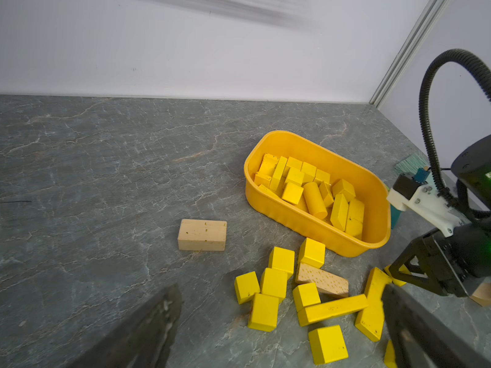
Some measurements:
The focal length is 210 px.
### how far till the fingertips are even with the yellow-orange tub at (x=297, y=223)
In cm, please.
19.2 centimetres

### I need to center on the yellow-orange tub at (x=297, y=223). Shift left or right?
Right

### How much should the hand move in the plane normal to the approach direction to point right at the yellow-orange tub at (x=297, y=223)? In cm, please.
Right by 3.3 centimetres and down by 10.8 centimetres

